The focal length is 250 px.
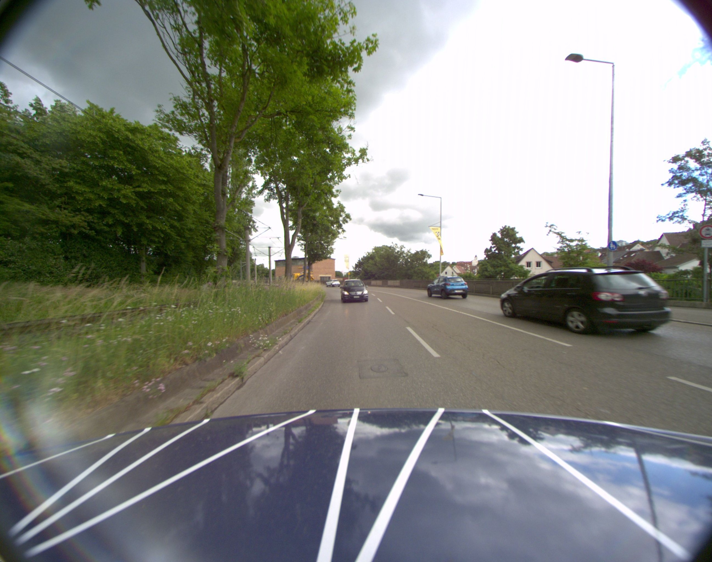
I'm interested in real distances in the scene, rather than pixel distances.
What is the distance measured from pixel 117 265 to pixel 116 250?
3.77 ft

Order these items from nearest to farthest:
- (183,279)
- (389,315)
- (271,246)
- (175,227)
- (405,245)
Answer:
(389,315)
(175,227)
(183,279)
(271,246)
(405,245)

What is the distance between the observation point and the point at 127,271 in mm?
20282

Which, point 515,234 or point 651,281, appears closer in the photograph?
point 651,281

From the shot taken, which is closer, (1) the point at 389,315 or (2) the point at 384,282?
(1) the point at 389,315

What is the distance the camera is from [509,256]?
29.2 meters

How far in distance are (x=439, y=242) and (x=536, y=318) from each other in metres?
20.9

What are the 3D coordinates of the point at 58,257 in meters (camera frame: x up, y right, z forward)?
(1.61, -18.24, 15.26)

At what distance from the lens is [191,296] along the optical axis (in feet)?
77.4

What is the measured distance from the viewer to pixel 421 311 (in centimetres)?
1183

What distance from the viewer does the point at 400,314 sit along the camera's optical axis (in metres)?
11.2

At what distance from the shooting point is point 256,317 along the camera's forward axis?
629 centimetres

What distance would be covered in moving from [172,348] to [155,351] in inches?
14.1

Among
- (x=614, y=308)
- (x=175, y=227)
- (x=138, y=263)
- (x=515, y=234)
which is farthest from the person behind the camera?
(x=515, y=234)

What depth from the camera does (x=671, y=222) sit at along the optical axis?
13546mm

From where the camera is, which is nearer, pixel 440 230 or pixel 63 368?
pixel 63 368

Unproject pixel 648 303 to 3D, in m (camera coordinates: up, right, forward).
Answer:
(-0.35, 5.37, 4.61)

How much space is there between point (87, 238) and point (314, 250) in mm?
18066

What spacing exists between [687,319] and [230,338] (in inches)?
318

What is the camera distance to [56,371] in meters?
2.41

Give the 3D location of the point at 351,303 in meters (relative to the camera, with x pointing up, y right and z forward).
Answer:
(-1.37, -0.41, 16.95)

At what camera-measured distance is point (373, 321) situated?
9716mm

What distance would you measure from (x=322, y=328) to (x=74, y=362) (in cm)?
620
